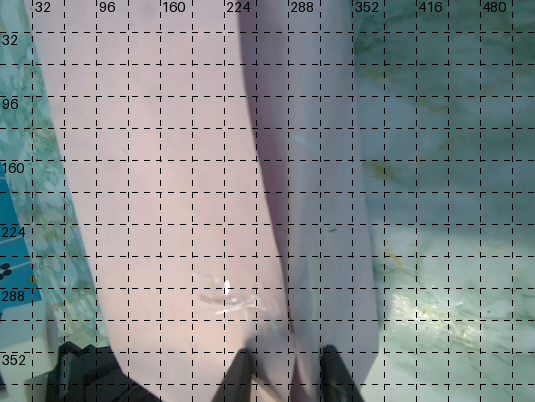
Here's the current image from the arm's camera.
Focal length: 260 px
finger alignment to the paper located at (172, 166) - 32 mm to the left / 64 mm up
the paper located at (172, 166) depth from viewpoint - 78 mm
